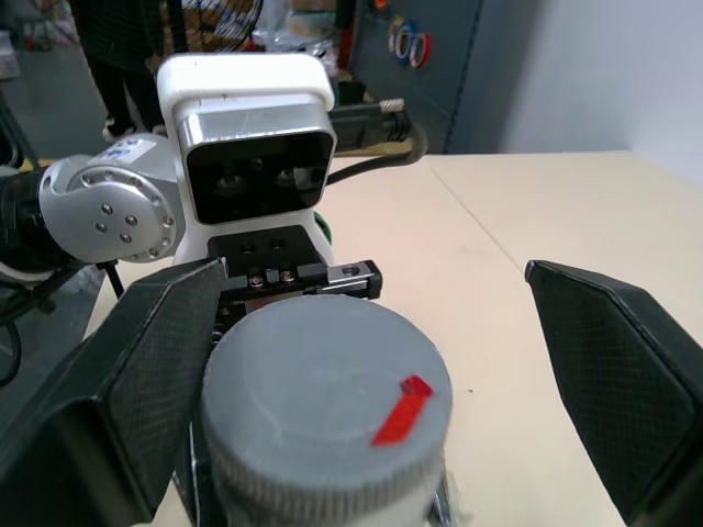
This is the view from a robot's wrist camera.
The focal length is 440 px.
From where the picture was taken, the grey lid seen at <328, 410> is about 7 centimetres away.
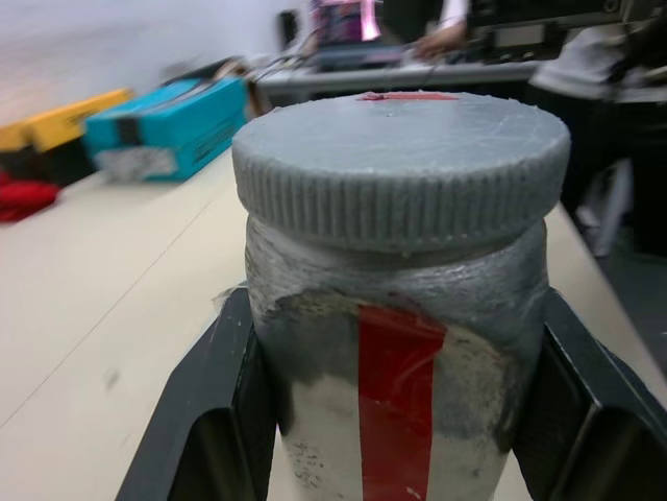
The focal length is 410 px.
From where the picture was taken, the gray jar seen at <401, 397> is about 6 centimetres away.
